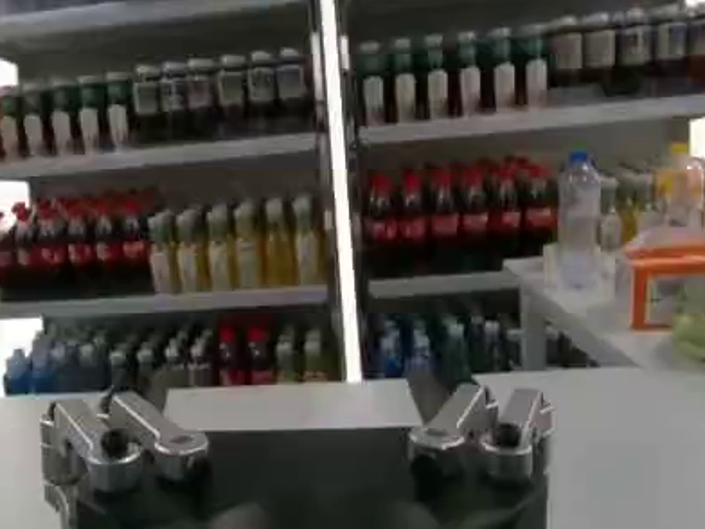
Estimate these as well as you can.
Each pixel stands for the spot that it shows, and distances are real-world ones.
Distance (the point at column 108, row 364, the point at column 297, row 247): 1.9 ft
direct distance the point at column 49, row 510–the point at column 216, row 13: 4.0 ft
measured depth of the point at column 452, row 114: 4.7 ft
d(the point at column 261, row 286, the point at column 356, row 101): 1.6 ft
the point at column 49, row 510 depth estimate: 1.5 ft
